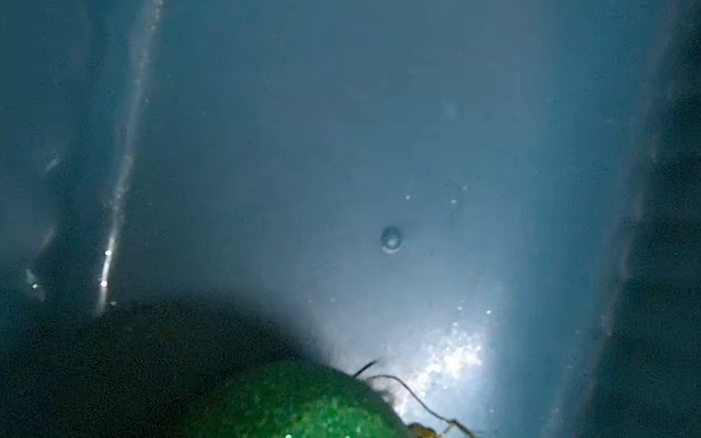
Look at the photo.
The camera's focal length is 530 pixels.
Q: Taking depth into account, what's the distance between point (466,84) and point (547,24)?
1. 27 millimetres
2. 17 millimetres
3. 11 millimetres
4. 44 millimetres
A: 1. 27 millimetres
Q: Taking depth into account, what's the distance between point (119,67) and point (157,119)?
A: 12 millimetres
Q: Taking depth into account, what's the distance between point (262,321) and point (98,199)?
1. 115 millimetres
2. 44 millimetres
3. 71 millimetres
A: 2. 44 millimetres
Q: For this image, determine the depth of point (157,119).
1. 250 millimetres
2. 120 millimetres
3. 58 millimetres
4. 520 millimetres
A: 2. 120 millimetres
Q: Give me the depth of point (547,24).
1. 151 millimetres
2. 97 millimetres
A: 1. 151 millimetres
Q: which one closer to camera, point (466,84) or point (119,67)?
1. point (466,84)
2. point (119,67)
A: 2. point (119,67)
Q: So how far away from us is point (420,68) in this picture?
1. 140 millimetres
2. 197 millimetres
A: 1. 140 millimetres
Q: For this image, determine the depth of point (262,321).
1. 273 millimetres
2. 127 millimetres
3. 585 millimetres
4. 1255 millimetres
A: 2. 127 millimetres
